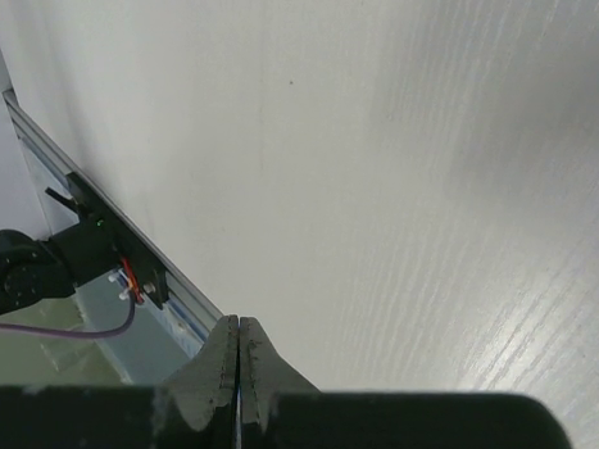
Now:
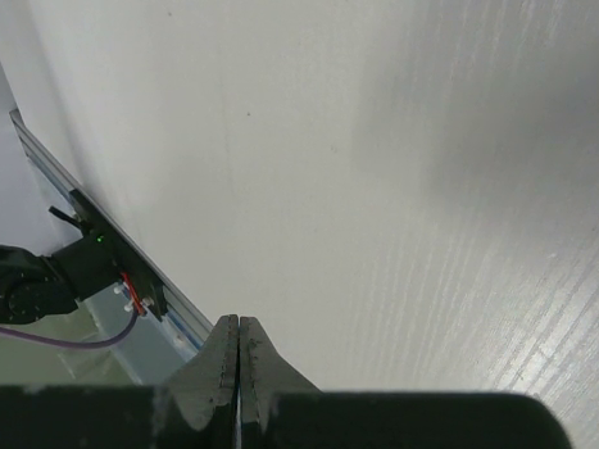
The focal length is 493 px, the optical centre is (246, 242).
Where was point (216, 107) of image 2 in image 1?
[252, 76]
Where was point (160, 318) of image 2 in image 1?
[161, 306]
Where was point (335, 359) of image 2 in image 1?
[364, 342]
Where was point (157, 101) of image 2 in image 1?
[181, 73]
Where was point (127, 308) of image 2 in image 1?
[122, 296]
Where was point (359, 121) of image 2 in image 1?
[425, 85]
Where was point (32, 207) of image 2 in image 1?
[21, 190]
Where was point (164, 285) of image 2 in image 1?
[168, 271]
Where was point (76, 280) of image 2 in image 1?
[74, 264]
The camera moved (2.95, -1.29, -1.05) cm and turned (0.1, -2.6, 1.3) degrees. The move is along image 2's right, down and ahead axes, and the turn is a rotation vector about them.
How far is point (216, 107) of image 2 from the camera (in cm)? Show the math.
Same point in image 1: (252, 76)
Lens distortion: small
Without the rotation = (252, 76) rotated by (-0.1, 2.6, -1.3) degrees = (271, 76)
Disparity in x = 271 - 216 = 55 px
Pixels from centre = 271 - 246 = 25 px
Depth = (focal length · move right - pixels from centre · move ahead) / disparity = (493 · 2.95 - 25 · (-1.05)) / 55 = (1454.35 - (-26.25)) / 55 = 1480.6 / 55 = 26.9 cm
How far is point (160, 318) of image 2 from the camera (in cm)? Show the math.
Same point in image 1: (161, 306)
Lens distortion: small
Without the rotation = (161, 306) rotated by (-0.1, 2.6, -1.3) degrees = (185, 308)
Disparity in x = 185 - 160 = 25 px
Pixels from centre = 185 - 246 = -61 px
Depth = (focal length · move right - pixels from centre · move ahead) / disparity = (493 · 2.95 - (-61) · (-1.05)) / 25 = (1454.35 - 64.05) / 25 = 1390.3 / 25 = 55.6 cm
